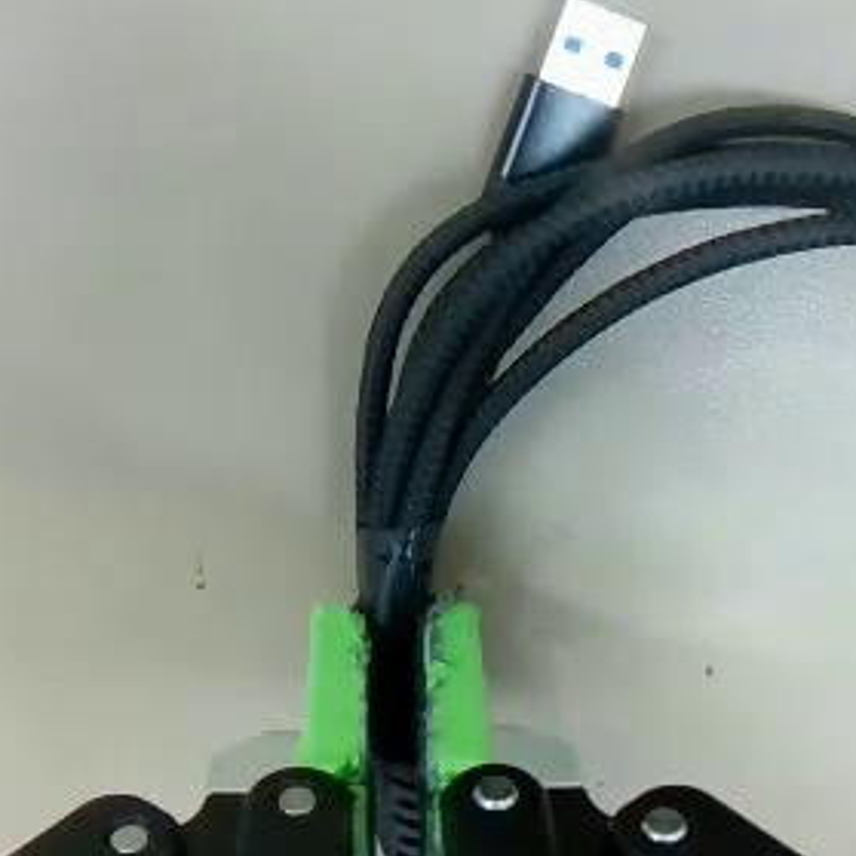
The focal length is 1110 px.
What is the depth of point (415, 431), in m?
0.151
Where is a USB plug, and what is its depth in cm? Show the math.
Location: (562, 115)
Endpoints: (522, 86), (618, 118)
Size in pixels = √((618 − 522)² + (118 − 86)²) = 101 px
Real size ≈ 1.4 cm
Distance = focal length × real size ÷ size in pixels = 1110 × 1.4 ÷ 101 = 15.4 cm
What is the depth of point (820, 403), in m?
0.161
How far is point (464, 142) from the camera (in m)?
0.153
